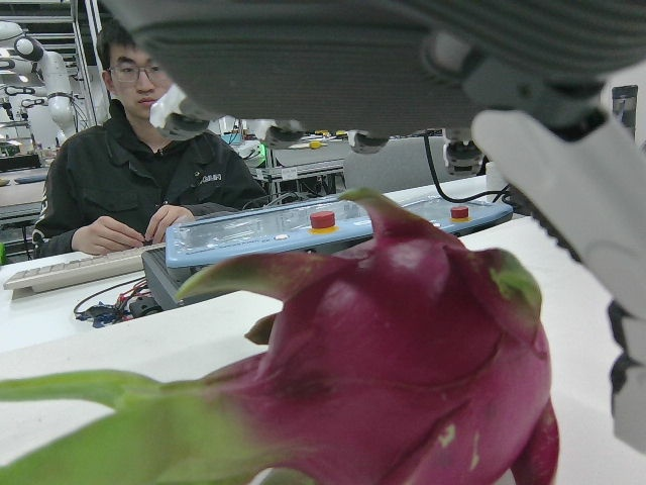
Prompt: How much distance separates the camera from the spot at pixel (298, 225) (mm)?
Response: Around 568 millimeters.

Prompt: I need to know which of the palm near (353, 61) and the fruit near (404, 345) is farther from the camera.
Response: The fruit.

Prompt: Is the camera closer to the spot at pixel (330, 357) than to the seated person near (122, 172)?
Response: Yes.

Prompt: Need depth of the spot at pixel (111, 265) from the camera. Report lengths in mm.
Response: Around 767 millimeters.

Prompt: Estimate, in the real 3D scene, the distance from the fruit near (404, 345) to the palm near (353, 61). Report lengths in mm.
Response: Around 85 millimeters.

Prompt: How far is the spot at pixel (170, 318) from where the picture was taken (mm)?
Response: Around 370 millimeters.

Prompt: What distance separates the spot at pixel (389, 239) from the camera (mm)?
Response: Around 180 millimeters.

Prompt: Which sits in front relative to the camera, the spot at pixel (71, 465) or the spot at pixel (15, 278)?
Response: The spot at pixel (71, 465).

